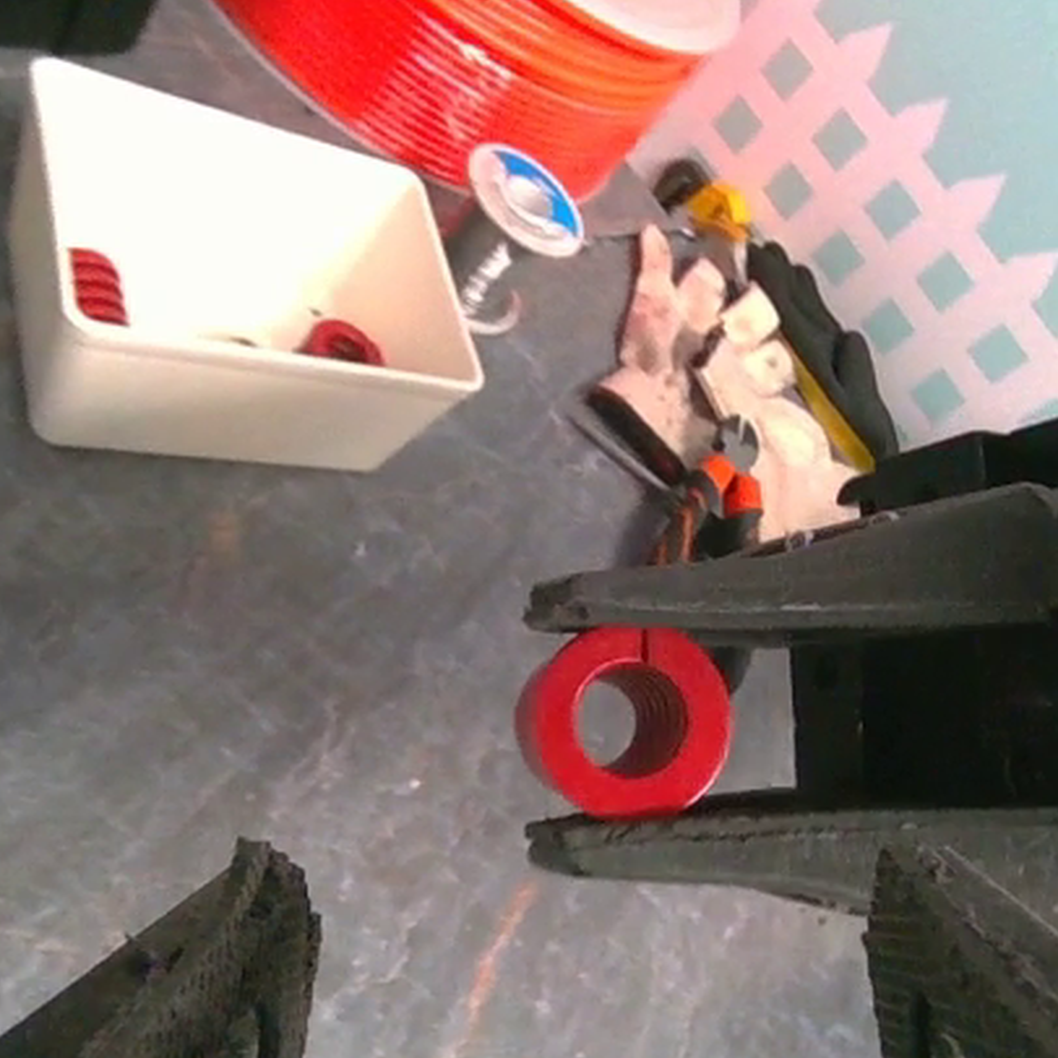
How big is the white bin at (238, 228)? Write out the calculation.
Actual size ≈ 15.0 cm
Opposite edges: (12, 249), (451, 287)
Apparent size = √((451 - 12)² + (287 - 249)²) = 441 px
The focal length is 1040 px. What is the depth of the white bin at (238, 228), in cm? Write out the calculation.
Distance from the camera = focal length · actual size / apparent size = 1040 · 15.0 / 441 = 35.4 cm
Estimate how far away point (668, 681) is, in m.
0.153
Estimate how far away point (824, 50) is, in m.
0.673
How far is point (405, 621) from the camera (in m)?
0.398
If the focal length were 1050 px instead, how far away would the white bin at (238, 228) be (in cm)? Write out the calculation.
Distance from the camera = focal length · actual size / apparent size = 1050 · 15.0 / 441 = 35.7 cm
